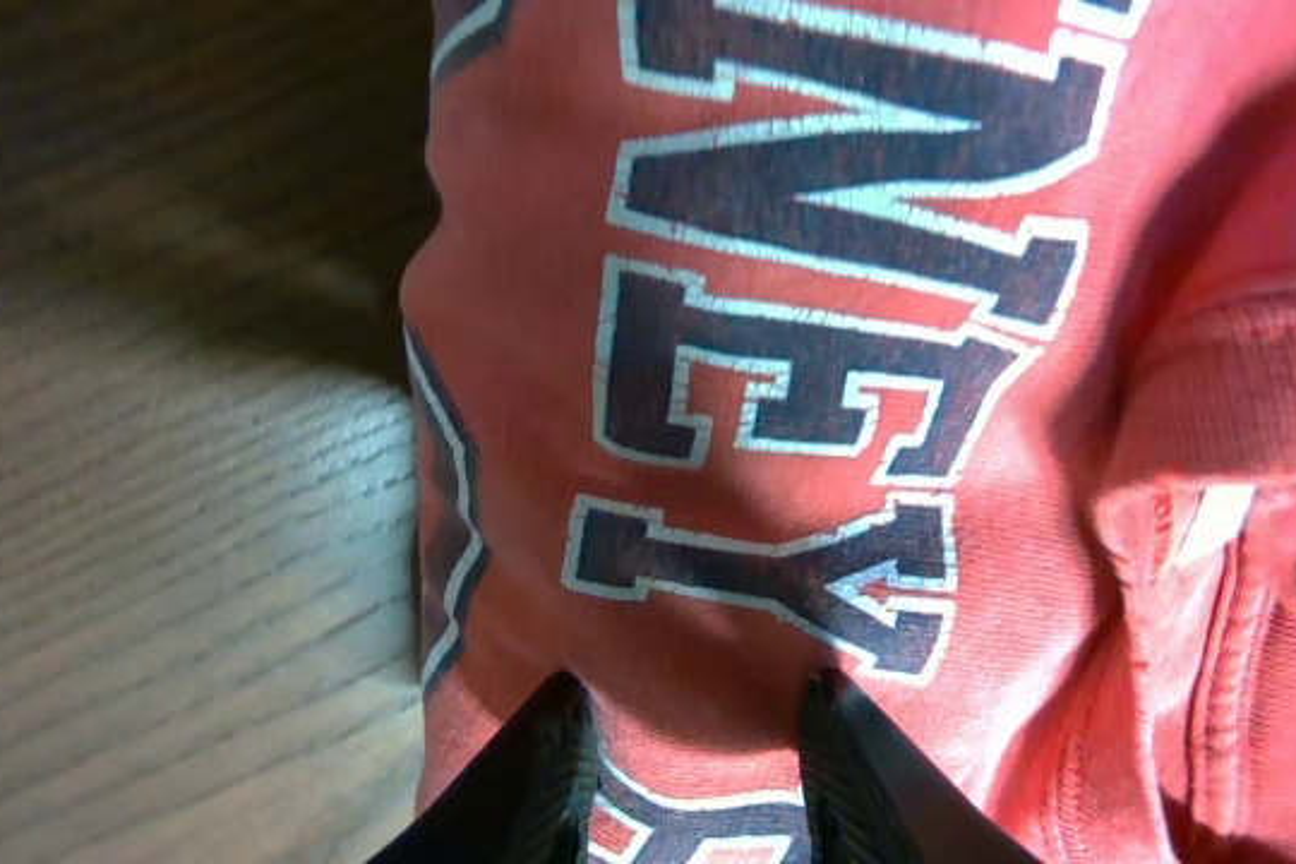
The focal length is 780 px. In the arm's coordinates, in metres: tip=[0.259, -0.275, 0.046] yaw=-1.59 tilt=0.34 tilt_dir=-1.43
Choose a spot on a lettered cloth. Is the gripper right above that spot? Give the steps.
Lettered cloth: at (764, 361)
Going straight down, the gripper lands at: (691, 709)
Offset right in the image ≈ 0.005 m
Offset up in the image ≈ 0.045 m
Image right, in the arm's axes = (cos(yaw), sin(yaw)) = (cos(-1.59), sin(-1.59)) = (-0.019, -1.000)
Image up, in the arm's axes = (-sin(yaw), cos(yaw)) = (1.000, -0.019)
Move = offset right · image right + offset up · image up = 0.005 · (-0.019, -1.000) + 0.045 · (1.000, -0.019) = (0.045, -0.006) m
Target = tip + move = (0.259, -0.275) + (0.045, -0.006) = (0.304, -0.281) m
Distance to move = √(0.045² + (-0.006)²) = 0.045 m
Lined up (within 0.02 m)? 0.045 ≥ 0.02, so no
